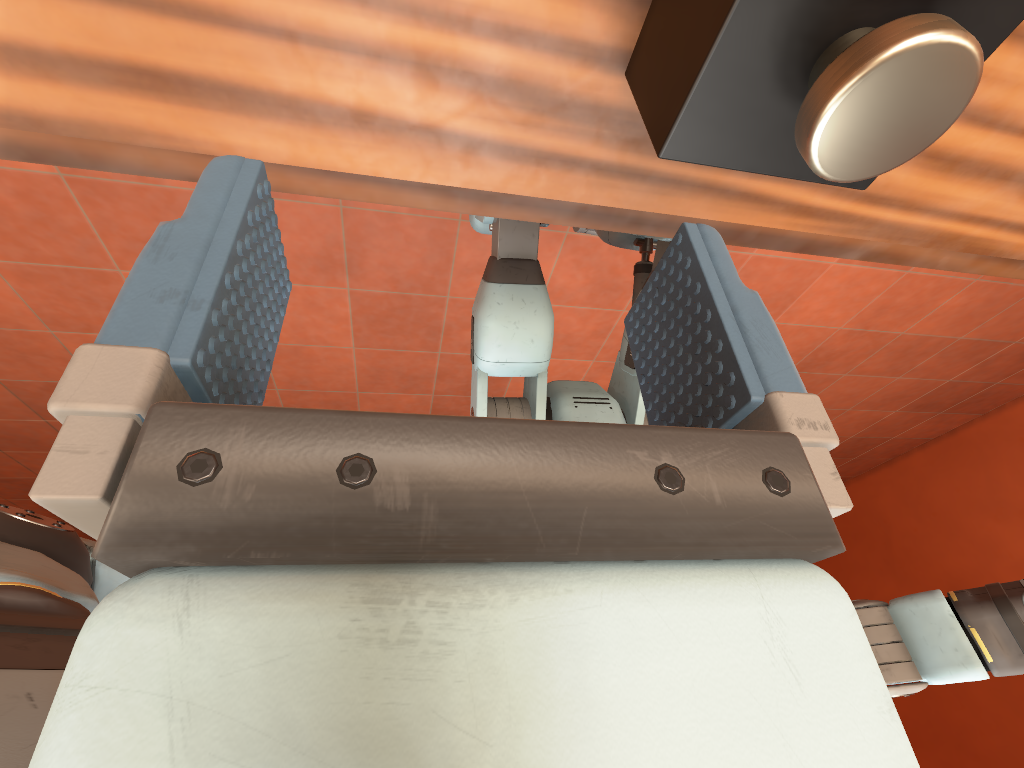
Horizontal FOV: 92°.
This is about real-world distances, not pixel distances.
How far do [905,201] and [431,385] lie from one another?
1898mm

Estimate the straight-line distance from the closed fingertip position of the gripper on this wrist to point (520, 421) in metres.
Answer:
0.068

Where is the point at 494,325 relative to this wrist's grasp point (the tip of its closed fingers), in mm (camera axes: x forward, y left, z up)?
(689, 20, 64)

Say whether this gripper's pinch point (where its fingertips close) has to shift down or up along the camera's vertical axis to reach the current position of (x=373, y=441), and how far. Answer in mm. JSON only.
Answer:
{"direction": "down", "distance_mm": 41}

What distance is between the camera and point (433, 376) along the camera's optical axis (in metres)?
2.126

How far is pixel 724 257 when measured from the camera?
0.378 feet

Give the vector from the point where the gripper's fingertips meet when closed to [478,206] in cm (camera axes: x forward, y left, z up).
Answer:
(26.6, 1.8, 10.8)

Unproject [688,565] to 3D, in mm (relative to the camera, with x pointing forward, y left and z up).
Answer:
(66, -24, -24)

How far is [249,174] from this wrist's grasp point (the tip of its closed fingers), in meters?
0.053

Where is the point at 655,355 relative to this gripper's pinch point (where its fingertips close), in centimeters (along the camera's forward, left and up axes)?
(0.4, -4.6, -2.5)

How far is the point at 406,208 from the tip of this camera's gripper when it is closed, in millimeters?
1378

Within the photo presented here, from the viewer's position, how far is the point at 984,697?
292.3 cm

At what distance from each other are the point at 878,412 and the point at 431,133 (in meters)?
3.318

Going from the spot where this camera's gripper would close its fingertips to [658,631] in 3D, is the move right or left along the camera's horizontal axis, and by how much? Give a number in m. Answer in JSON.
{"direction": "right", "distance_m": 0.026}

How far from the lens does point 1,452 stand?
2.360 meters

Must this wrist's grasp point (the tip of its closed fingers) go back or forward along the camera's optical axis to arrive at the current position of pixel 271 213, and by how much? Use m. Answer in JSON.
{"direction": "back", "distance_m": 0.018}

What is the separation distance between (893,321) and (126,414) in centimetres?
261.3

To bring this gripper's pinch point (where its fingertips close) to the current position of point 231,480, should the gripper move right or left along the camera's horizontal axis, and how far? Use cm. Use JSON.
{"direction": "left", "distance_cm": 2.5}

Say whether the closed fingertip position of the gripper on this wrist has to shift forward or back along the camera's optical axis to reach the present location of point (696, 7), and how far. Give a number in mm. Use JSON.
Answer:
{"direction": "forward", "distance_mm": 111}

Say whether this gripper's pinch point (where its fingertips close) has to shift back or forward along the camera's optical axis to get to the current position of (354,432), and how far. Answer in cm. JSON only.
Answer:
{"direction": "back", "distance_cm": 6.2}
